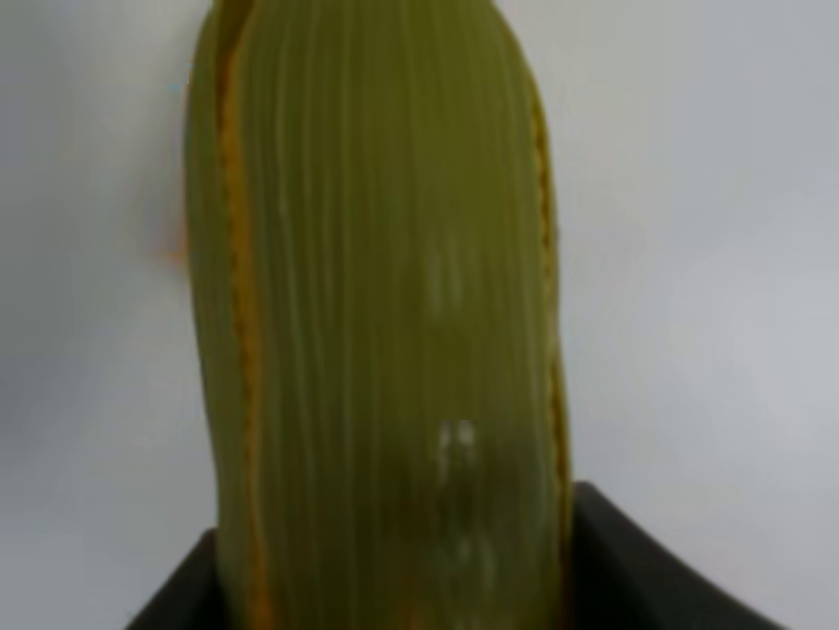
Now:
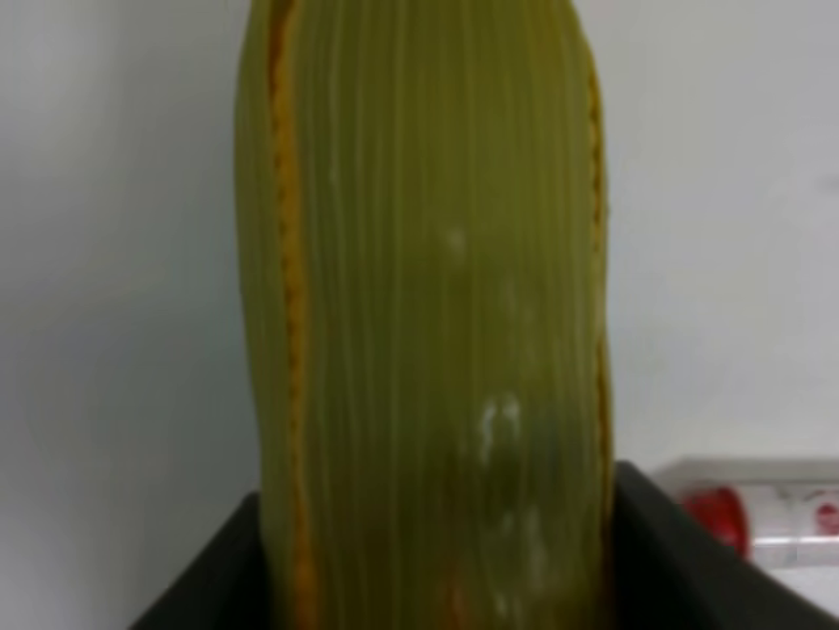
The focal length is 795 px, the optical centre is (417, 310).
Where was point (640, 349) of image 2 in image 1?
out of view
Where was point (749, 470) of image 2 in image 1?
out of view
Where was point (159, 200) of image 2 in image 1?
out of view
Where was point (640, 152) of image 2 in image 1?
out of view
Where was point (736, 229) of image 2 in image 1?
out of view
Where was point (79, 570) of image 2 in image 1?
out of view
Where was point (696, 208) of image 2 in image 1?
out of view
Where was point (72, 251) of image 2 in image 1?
out of view
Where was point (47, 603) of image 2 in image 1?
out of view
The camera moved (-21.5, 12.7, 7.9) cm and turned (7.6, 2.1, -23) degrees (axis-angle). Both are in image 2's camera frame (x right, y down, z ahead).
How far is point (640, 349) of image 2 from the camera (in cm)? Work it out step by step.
Same point in image 1: out of view, so can't triangulate
Depth by eye ≈ 14.7 cm
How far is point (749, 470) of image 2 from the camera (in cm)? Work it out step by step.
Same point in image 1: out of view, so can't triangulate
Depth by eye ≈ 14.9 cm
